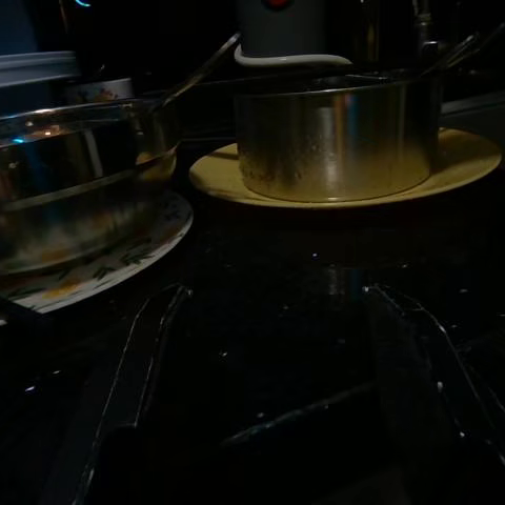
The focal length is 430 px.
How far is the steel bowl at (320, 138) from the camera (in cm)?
27.4
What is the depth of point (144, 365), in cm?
7.5
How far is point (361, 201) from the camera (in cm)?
24.0
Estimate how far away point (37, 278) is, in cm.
21.9
